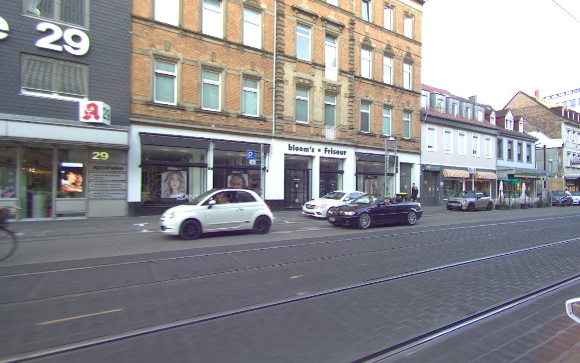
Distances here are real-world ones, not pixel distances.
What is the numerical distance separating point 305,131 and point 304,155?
167 cm

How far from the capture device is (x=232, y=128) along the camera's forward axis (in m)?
16.1

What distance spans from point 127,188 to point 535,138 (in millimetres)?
51768

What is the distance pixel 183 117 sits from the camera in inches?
592

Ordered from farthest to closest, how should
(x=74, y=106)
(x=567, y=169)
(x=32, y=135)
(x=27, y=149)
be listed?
1. (x=567, y=169)
2. (x=27, y=149)
3. (x=74, y=106)
4. (x=32, y=135)

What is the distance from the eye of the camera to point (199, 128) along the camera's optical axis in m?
15.4

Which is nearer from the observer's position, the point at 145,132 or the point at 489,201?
the point at 145,132

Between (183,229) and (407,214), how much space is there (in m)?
8.91

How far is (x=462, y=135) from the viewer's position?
28295 millimetres

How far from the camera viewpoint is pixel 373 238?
8.06 metres

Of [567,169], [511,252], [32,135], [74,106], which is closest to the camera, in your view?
[511,252]

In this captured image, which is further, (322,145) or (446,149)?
(446,149)

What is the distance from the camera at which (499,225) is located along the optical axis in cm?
1102

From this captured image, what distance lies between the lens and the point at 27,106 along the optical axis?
1185 cm

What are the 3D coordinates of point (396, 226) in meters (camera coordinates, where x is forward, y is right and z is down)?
(10.50, 3.68, 1.45)

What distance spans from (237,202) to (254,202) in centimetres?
63

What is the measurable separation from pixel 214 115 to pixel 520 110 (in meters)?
48.1

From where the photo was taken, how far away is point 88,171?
13.0 m

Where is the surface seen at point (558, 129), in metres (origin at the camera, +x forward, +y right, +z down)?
(40.51, 36.21, -7.14)

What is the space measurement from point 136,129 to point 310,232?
386 inches

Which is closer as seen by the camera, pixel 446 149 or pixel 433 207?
pixel 433 207

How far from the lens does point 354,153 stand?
21.0m

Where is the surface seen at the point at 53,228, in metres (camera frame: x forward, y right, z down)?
(10.23, -8.21, 1.49)
